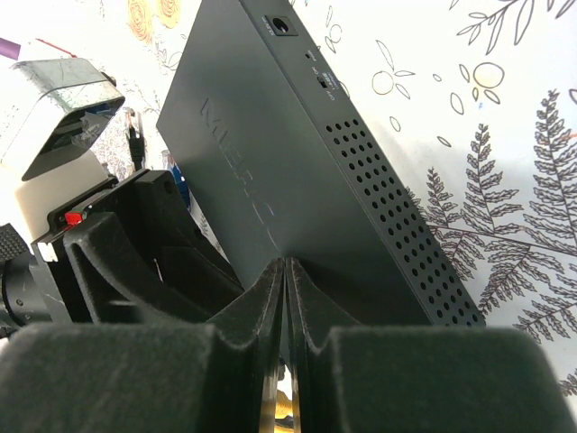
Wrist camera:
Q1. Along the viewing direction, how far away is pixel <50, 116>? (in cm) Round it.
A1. Roughly 12cm.

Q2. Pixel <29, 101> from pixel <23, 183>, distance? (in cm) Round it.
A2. 4cm

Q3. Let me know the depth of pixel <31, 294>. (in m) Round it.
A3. Roughly 0.17m from the viewpoint.

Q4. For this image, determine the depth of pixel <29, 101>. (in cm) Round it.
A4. Approximately 12cm.

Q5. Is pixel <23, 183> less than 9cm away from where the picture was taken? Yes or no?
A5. No.

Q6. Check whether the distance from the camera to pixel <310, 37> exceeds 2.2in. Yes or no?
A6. Yes.

